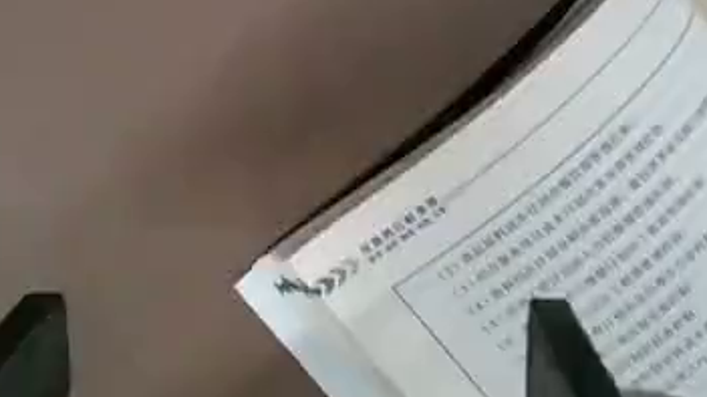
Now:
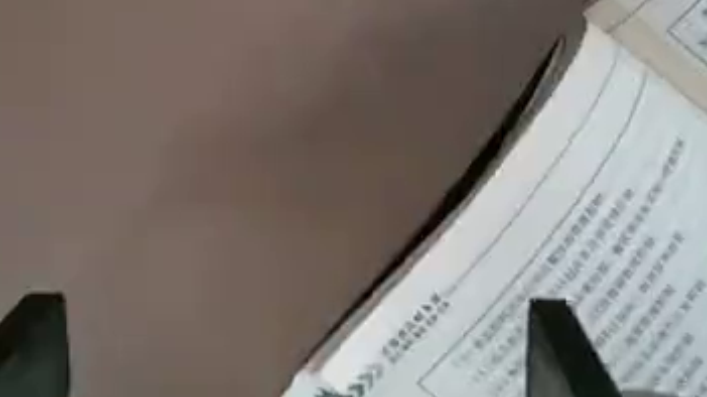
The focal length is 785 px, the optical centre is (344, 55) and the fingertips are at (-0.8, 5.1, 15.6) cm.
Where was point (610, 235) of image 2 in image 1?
[630, 168]
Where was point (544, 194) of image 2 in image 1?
[569, 114]
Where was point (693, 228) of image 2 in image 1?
out of view
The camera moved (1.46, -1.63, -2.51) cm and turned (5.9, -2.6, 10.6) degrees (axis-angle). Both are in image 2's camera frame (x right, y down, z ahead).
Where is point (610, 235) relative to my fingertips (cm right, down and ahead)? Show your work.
In image 1: (630, 168)
Lens distortion: small
Without the rotation = (630, 168) rotated by (-5.9, 2.6, -10.6) degrees = (700, 194)
Disparity in x = 700 - 610 = 90 px
Pixels from centre = 700 - 344 = 356 px
Depth = (focal length * move right - pixels from centre * move ahead) / disparity = (785 * 1.46 - 356 * (-2.51)) / 90 = (1146.1 - (-893.56)) / 90 = 2039.66 / 90 = 22.7 cm
Right of the camera = (x - centre x) * depth / focal length = (610 - 344) * 22.7 / 785 = 7.7 cm
Down from the camera = (y - centre y) * depth / focal length = (235 - 55) * 22.7 / 785 = 5.2 cm
Offset = (right, down, depth) - fingertips = (7.7, 5.2, 22.7) - (-0.8, 5.1, 15.6) = (8.5, 0.1, 7.1) cm
Is that point where the fingertips would close? no
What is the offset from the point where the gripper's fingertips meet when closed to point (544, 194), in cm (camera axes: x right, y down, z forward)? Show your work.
In image 1: (569, 114)
Lens distortion: small
Without the rotation = (569, 114) rotated by (-5.9, 2.6, -10.6) degrees = (625, 150)
Disparity in x = 625 - 544 = 81 px
Pixels from centre = 625 - 344 = 281 px
Depth = (focal length * move right - pixels from centre * move ahead) / disparity = (785 * 1.46 - 281 * (-2.51)) / 81 = (1146.1 - (-705.31)) / 81 = 1851.41 / 81 = 22.9 cm
Right of the camera = (x - centre x) * depth / focal length = (544 - 344) * 22.9 / 785 = 5.8 cm
Down from the camera = (y - centre y) * depth / focal length = (194 - 55) * 22.9 / 785 = 4.1 cm
Offset = (right, down, depth) - fingertips = (5.8, 4.1, 22.9) - (-0.8, 5.1, 15.6) = (6.6, -1.0, 7.3) cm
Is that point where the fingertips would close? no
